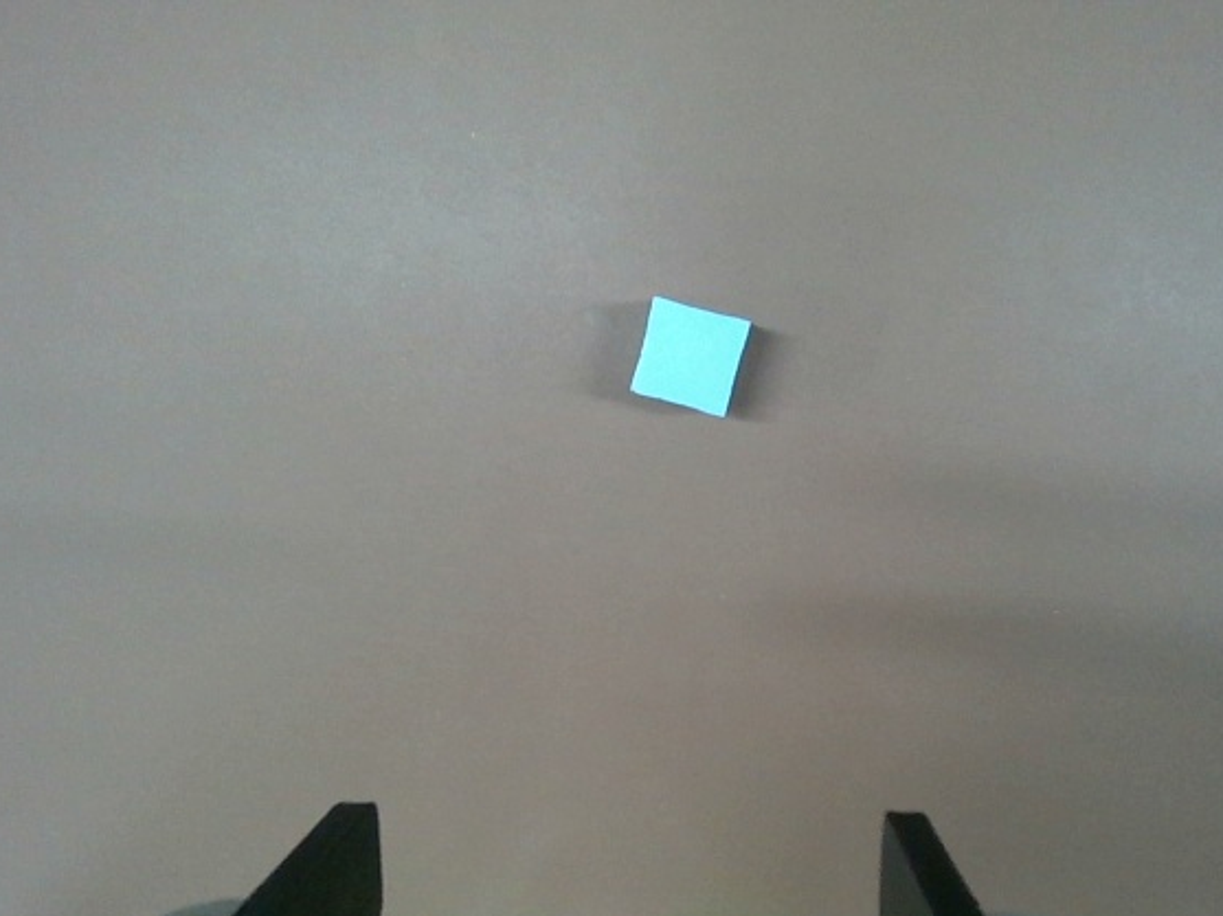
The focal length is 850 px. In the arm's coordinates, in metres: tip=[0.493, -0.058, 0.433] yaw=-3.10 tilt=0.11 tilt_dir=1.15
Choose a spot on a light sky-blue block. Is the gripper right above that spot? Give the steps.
Light sky-blue block: pixel (690, 356)
Going straight down, the gripper lands at: (701, 507)
Gap right in the image ≈ -0.003 m
Gap up in the image ≈ 0.101 m
Image right, in the arm's axes = (cos(yaw), sin(yaw)) = (cos(-3.10), sin(-3.10)) = (-0.999, -0.042)
Image up, in the arm's axes = (-sin(yaw), cos(yaw)) = (0.042, -0.999)
Move = gap right · image right + gap up · image up = -0.003 · (-0.999, -0.042) + 0.101 · (0.042, -0.999) = (0.007, -0.101) m
Target = tip + move = (0.493, -0.058) + (0.007, -0.101) = (0.500, -0.159) m
Distance to move = √(0.007² + (-0.101)²) = 0.101 m
Lined up (within 0.02 m)? 0.101 ≥ 0.02, so no
